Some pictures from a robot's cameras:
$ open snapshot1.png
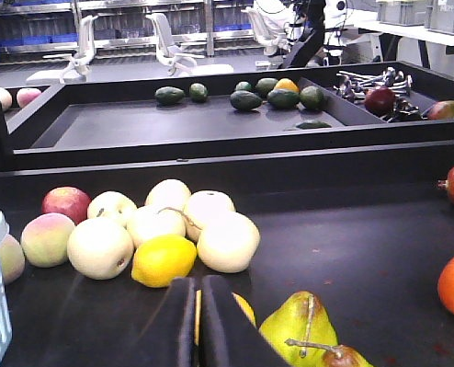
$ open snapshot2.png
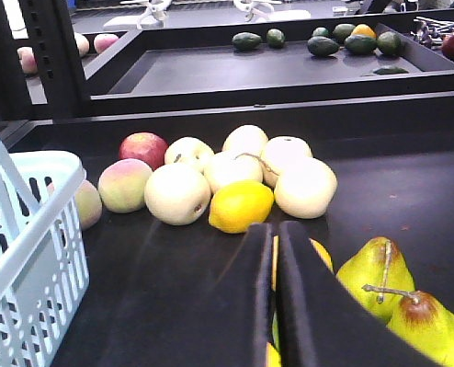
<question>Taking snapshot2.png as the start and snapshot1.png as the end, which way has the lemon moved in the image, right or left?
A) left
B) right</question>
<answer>A</answer>
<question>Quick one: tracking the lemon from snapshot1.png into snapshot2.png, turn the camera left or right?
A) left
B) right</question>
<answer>B</answer>
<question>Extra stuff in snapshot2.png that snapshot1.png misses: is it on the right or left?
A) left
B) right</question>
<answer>A</answer>
